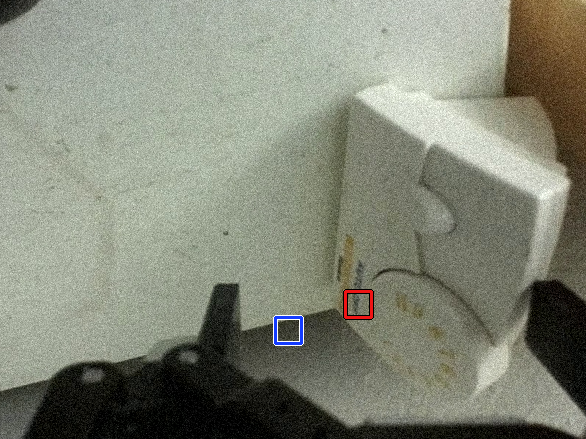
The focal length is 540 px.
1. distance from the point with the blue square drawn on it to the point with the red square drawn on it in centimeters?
8.7
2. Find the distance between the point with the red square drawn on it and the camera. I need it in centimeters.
21.7
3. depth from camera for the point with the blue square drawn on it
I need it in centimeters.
29.4
